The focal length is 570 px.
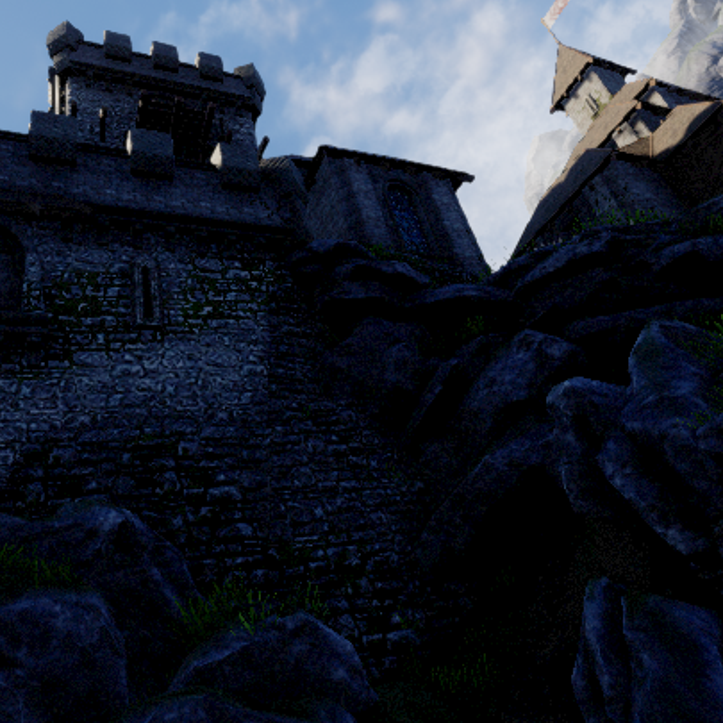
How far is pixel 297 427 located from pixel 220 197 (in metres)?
8.72

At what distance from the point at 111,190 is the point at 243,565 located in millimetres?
12195

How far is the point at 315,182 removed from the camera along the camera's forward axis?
2401 centimetres

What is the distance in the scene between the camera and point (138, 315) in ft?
50.8

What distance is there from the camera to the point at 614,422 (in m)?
10.6

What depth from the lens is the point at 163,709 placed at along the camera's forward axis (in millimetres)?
6733

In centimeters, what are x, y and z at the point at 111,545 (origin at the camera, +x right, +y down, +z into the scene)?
(-453, 332, 980)

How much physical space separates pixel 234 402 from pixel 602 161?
64.8 feet

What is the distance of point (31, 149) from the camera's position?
53.5 feet

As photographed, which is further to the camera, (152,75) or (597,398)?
(152,75)

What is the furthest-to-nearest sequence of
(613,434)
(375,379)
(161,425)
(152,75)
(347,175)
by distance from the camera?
(152,75), (347,175), (375,379), (161,425), (613,434)

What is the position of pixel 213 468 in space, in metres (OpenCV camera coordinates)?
(-3.67, 2.63, 13.65)

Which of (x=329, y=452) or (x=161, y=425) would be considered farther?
(x=329, y=452)

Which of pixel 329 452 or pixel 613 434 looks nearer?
pixel 613 434

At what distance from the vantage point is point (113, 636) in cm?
808

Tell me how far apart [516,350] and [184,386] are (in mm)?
8912

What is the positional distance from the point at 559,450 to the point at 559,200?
67.1ft

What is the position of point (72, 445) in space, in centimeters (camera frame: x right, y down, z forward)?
(-684, 198, 1274)

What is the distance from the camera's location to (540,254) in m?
18.7

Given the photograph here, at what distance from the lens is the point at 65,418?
13188 millimetres

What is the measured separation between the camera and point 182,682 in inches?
316

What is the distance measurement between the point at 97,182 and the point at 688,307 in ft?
56.8

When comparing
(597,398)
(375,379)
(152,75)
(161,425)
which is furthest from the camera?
(152,75)
